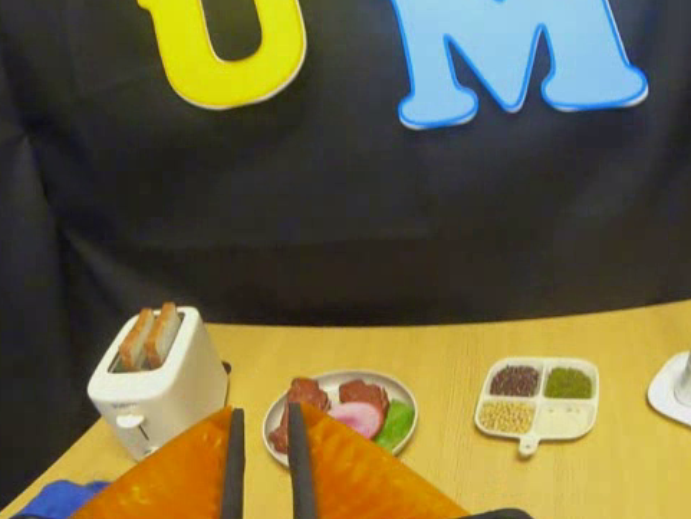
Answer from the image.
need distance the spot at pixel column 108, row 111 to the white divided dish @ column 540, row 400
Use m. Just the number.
0.910
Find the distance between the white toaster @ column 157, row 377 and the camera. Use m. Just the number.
0.504
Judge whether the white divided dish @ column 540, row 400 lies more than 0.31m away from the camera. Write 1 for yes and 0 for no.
1
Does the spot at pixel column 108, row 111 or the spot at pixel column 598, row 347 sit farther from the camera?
spot at pixel column 108, row 111
